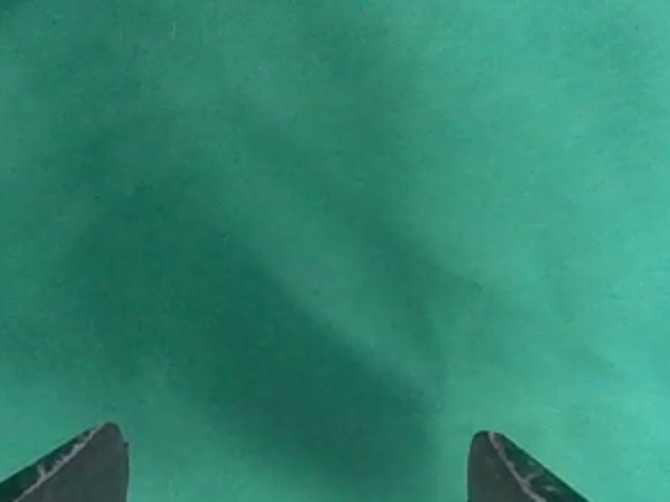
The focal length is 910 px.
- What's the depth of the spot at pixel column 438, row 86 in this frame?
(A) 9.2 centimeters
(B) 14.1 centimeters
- B
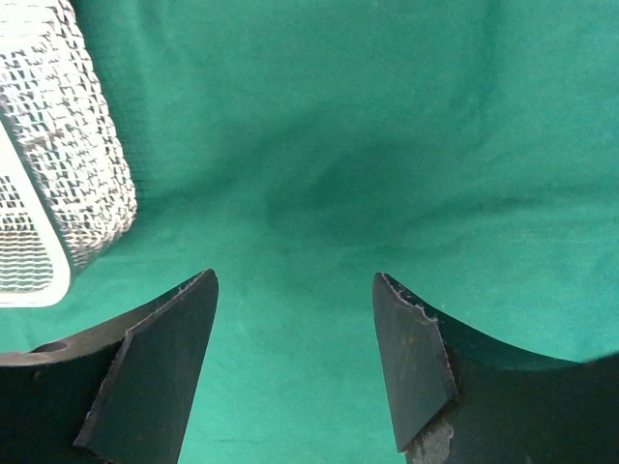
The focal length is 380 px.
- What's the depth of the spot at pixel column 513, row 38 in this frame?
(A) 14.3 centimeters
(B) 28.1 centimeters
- A
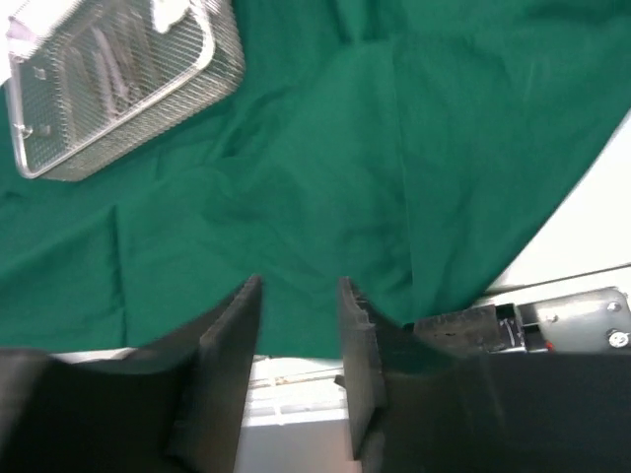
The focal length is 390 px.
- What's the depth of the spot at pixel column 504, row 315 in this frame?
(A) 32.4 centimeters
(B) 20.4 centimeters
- B
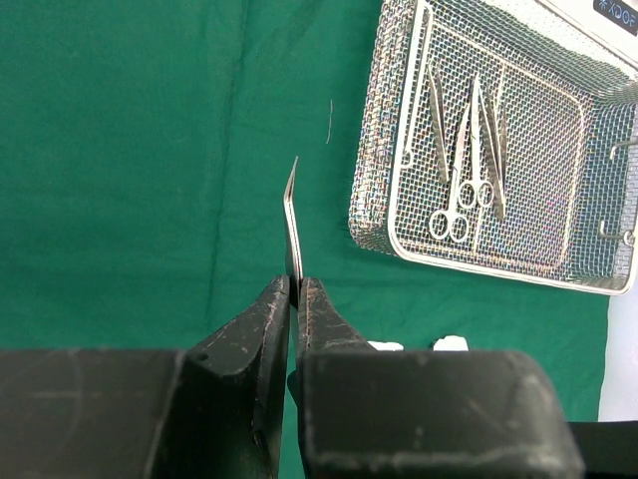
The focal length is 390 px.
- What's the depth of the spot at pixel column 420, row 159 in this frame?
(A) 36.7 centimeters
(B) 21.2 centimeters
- A
